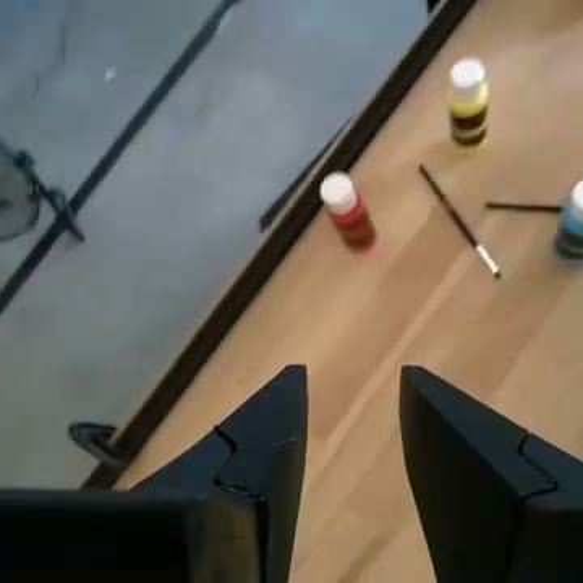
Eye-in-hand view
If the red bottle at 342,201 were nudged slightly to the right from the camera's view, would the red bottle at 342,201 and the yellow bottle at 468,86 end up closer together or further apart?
closer together

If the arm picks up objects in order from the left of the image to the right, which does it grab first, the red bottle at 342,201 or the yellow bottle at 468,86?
the red bottle

